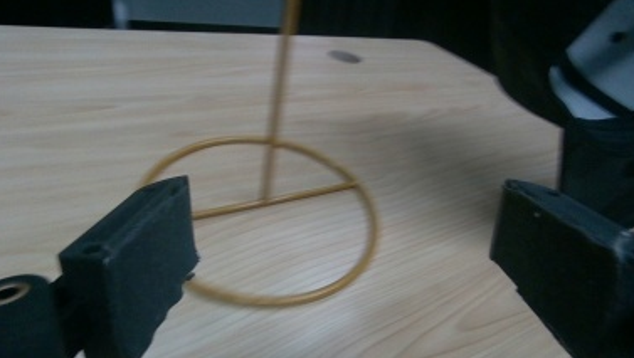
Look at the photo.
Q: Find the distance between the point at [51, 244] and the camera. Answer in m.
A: Approximately 0.186 meters.
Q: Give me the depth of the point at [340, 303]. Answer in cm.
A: Approximately 19.5 centimeters.
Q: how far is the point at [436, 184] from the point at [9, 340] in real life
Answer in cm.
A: Approximately 29.9 centimeters.
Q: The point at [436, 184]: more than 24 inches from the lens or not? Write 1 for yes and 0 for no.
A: 0
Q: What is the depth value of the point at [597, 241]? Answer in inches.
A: Approximately 2.6 inches.
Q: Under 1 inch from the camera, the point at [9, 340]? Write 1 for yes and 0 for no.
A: 0
